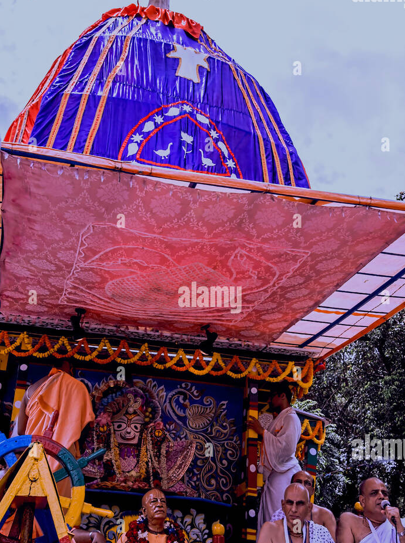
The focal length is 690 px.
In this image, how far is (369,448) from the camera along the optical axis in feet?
57.4

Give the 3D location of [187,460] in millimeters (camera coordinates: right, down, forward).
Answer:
(-177, 2185, 7872)

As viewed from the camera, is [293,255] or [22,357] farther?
[22,357]

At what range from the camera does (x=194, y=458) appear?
7.97 m

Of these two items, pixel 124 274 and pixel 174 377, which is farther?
pixel 174 377

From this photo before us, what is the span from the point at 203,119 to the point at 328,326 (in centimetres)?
279

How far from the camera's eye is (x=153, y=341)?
327 inches

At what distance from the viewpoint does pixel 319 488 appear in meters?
16.0

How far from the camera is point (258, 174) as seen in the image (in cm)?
803

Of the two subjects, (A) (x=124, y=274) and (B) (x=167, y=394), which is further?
(B) (x=167, y=394)

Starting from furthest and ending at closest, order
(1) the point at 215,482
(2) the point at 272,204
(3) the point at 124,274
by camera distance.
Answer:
(1) the point at 215,482 → (3) the point at 124,274 → (2) the point at 272,204

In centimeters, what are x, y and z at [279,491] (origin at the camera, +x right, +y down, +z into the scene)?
(90, 258, 794)

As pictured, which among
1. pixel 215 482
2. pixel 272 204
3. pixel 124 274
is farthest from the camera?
pixel 215 482

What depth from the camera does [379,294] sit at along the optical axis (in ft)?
24.0

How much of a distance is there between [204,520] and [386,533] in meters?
2.37

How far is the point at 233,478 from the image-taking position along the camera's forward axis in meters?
8.05

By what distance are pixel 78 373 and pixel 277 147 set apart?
3602mm

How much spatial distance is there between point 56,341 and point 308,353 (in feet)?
10.4

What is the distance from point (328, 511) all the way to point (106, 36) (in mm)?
6063

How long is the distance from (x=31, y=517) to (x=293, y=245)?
3238 millimetres

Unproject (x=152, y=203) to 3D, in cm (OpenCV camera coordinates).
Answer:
(-39, -53, 554)

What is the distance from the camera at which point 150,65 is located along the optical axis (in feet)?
27.4

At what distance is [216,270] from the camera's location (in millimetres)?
6649
